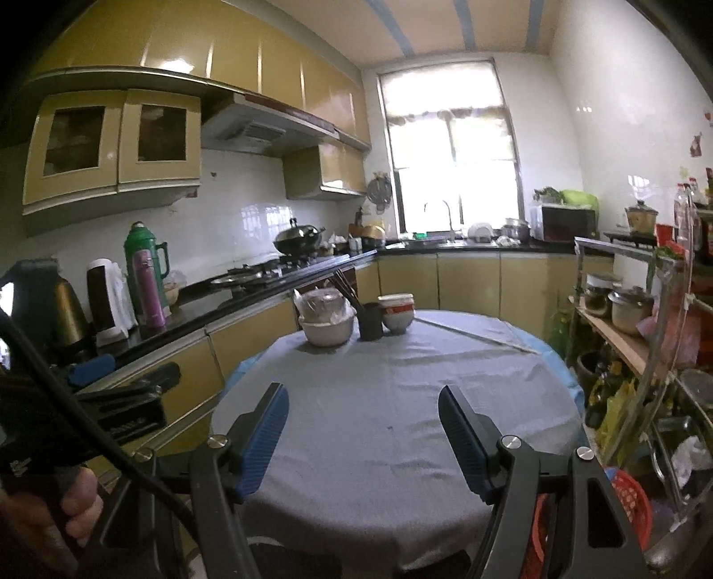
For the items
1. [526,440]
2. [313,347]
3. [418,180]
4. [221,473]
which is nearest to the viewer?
[221,473]

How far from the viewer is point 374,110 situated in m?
2.049

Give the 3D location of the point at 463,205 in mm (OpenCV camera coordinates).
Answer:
(898, -942, 2125)

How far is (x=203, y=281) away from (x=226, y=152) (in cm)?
79.8

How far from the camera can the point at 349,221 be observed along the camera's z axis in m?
2.470

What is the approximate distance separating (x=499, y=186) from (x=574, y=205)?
72.5 centimetres

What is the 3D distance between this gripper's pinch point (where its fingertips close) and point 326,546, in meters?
0.316

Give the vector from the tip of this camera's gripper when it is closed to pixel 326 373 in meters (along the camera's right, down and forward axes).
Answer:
(-0.084, 0.112, 0.540)

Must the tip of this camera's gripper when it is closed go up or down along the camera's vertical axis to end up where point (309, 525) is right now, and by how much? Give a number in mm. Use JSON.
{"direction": "down", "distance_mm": 244}

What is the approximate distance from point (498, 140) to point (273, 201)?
1918mm

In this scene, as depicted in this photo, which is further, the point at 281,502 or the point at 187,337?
the point at 187,337

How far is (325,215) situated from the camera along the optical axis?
2.350 metres

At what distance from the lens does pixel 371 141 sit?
2.168 m

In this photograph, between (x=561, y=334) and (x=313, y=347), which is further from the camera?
(x=561, y=334)

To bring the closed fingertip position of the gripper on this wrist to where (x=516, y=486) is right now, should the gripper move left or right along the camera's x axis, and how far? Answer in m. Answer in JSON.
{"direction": "right", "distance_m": 0.042}

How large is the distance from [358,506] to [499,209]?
239.1 centimetres

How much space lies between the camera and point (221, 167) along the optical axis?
1.289 m

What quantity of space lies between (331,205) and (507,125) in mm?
1799

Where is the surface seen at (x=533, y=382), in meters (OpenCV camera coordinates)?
(0.376, 0.147, 0.497)

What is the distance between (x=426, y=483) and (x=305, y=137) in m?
1.784

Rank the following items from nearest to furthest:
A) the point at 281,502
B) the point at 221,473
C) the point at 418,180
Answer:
1. the point at 221,473
2. the point at 281,502
3. the point at 418,180

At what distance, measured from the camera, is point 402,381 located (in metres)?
0.598

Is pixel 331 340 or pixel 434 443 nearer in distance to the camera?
pixel 434 443

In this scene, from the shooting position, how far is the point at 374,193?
2.312 metres

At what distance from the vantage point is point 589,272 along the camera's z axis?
1.303m

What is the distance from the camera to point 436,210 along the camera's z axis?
6.737 ft

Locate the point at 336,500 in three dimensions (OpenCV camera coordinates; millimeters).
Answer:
(-32, 258, 316)
